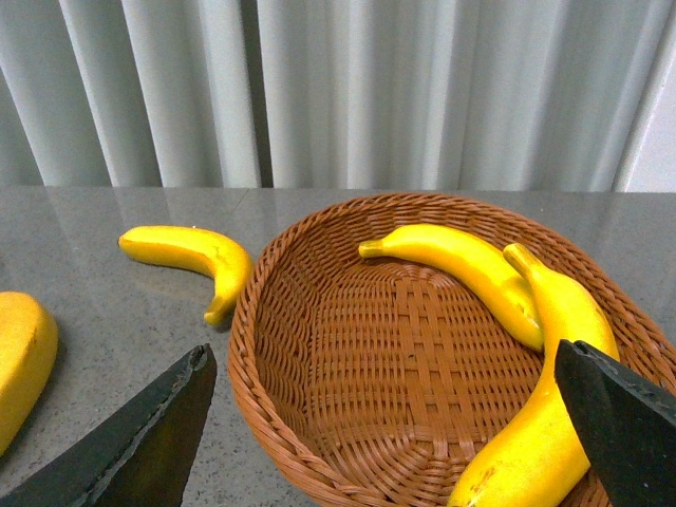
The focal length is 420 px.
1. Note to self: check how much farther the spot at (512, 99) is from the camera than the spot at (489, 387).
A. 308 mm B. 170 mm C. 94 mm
A. 308 mm
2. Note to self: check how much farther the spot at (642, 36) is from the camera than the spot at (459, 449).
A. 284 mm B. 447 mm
A. 284 mm
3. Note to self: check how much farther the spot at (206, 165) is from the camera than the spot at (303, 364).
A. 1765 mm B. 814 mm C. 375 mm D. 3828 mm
C. 375 mm
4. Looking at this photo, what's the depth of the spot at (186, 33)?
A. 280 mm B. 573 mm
B. 573 mm
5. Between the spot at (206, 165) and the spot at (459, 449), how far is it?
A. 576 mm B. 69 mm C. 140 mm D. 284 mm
A. 576 mm
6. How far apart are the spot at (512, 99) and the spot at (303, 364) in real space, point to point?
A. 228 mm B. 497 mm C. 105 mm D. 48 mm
B. 497 mm
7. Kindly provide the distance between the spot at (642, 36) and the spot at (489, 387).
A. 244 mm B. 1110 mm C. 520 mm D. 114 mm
C. 520 mm
